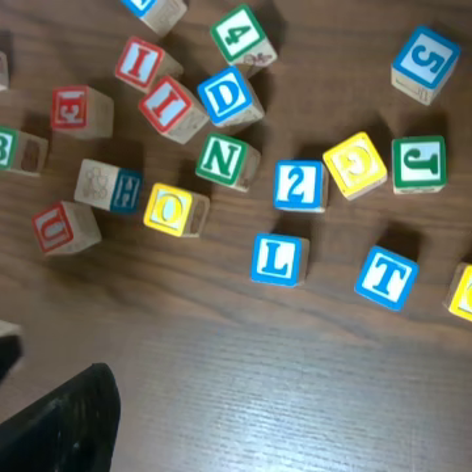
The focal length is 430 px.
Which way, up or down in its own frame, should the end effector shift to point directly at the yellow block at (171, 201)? down
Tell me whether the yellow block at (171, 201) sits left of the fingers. yes
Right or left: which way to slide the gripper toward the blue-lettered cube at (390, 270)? right
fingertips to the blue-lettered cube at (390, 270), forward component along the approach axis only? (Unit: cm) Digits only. 15.0
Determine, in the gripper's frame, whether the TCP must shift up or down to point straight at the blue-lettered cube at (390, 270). down
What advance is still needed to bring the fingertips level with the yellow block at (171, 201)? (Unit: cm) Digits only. 19.4
